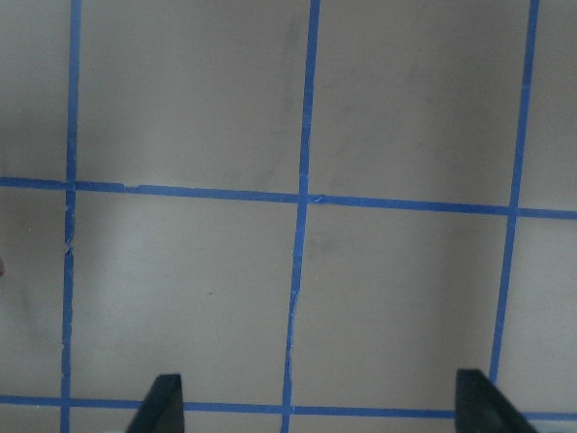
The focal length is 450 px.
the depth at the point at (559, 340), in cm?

52.0cm.

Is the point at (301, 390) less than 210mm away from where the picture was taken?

No.

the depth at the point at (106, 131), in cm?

Its depth is about 46.1cm.

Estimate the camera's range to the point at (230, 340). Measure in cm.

The point at (230, 340) sits about 49.2cm away.

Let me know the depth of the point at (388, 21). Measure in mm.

The depth is 471mm.

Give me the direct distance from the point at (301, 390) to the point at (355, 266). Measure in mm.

I'd say 153mm.

